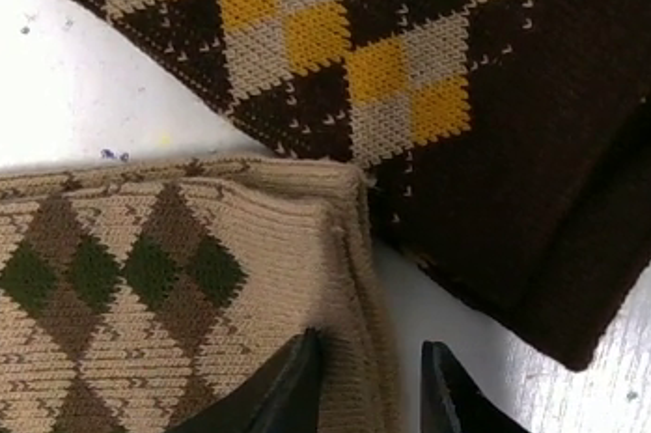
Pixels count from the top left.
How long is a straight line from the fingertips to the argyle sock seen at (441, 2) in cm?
roughly 7.0 centimetres
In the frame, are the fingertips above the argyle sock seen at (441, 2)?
no
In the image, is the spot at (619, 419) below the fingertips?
yes
